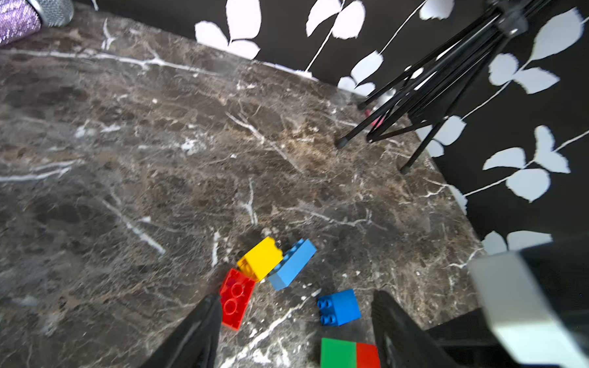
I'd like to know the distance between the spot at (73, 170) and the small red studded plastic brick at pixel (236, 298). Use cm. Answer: 21.7
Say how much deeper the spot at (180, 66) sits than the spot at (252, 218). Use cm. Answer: 6.5
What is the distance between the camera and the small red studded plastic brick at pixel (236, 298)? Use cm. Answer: 23.9
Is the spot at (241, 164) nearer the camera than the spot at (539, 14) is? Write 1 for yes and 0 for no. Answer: 1
